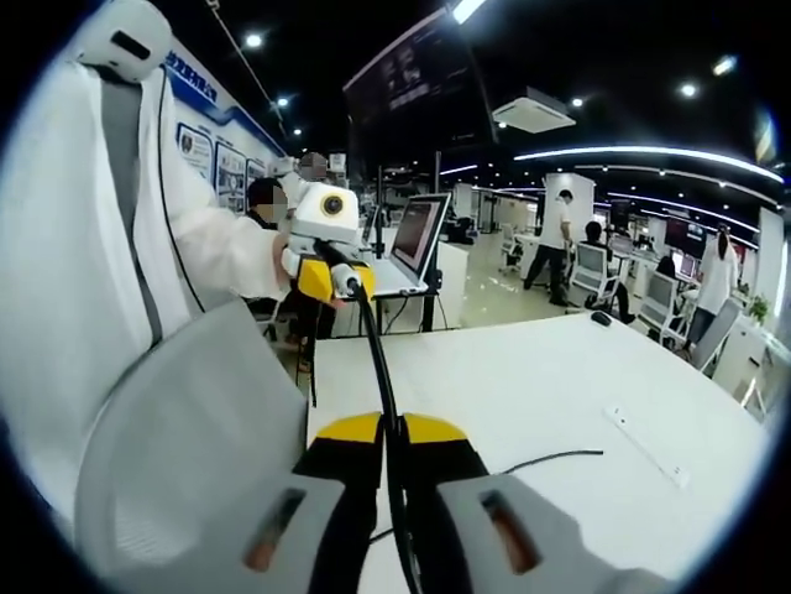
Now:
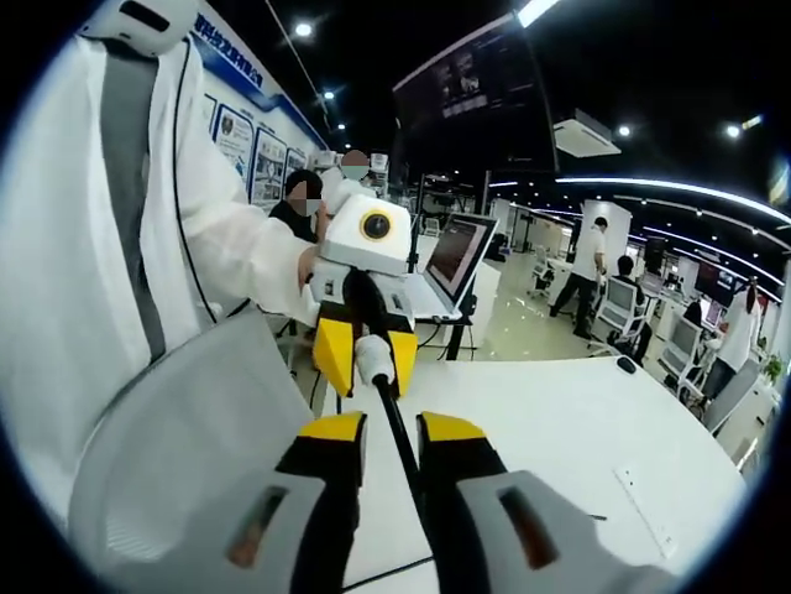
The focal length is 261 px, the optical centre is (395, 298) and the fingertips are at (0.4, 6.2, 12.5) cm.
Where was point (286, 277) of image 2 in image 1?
[262, 265]
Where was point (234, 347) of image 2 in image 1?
[222, 331]
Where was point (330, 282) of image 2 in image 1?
[300, 249]
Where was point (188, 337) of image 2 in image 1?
[181, 324]
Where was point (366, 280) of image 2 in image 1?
[328, 247]
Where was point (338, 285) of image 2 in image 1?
[307, 250]
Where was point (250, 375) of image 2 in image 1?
[239, 358]
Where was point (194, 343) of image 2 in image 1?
[186, 330]
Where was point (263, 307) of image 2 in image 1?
[244, 294]
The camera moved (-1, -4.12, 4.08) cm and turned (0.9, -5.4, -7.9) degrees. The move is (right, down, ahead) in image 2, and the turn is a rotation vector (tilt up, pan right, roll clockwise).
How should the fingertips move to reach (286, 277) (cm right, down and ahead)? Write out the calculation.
Match in image 1: (262, 265)
Lens distortion: too large to triangulate
Estimated depth: about 30.0 cm
Right of the camera: about -13.4 cm
Down from the camera: about -2.5 cm
From the fingertips = (right, down, depth) - fingertips = (-13.4, -2.5, 30.0) - (0.4, 6.2, 12.5) = (-13.8, -8.7, 17.5) cm
Between the fingers? no
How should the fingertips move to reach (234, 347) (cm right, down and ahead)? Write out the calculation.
Match in image 1: (222, 331)
Lens distortion: too large to triangulate
Estimated depth: about 28.1 cm
Right of the camera: about -20.5 cm
Down from the camera: about 6.2 cm
From the fingertips = (right, down, depth) - fingertips = (-20.5, 6.2, 28.1) - (0.4, 6.2, 12.5) = (-20.9, 0.0, 15.6) cm
Between the fingers? no
